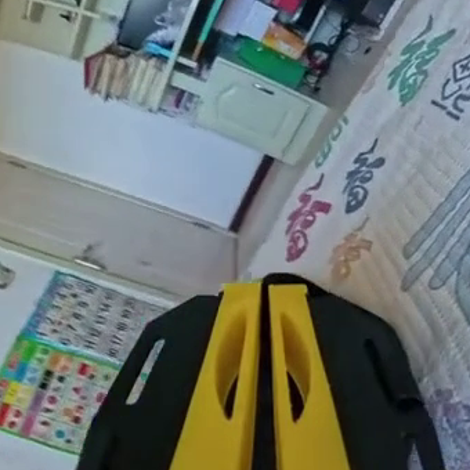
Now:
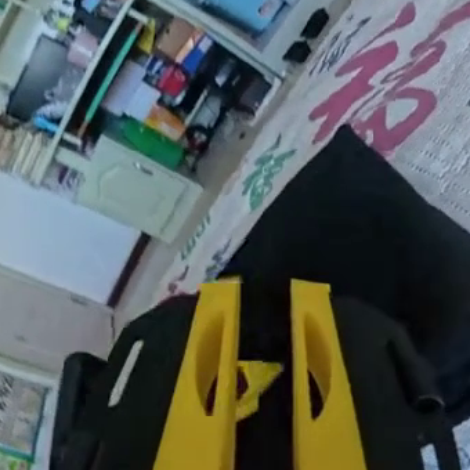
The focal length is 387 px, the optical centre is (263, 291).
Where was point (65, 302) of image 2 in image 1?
[187, 226]
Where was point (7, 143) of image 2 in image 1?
[120, 71]
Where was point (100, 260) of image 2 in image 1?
[221, 184]
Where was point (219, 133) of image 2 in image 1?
[341, 51]
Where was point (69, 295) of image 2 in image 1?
[191, 219]
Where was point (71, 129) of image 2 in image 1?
[185, 52]
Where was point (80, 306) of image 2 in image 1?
[203, 230]
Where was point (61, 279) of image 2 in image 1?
[182, 204]
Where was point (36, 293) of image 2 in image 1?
[158, 219]
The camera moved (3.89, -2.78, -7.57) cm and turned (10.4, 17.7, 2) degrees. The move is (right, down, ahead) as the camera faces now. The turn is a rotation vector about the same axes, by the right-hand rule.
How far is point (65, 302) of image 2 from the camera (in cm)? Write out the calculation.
Match in image 1: (187, 226)
Lens distortion: too large to triangulate
Estimated depth ≈ 296.7 cm
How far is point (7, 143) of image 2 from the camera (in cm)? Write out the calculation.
Match in image 1: (120, 71)
Lens distortion: too large to triangulate
Estimated depth ≈ 185.3 cm
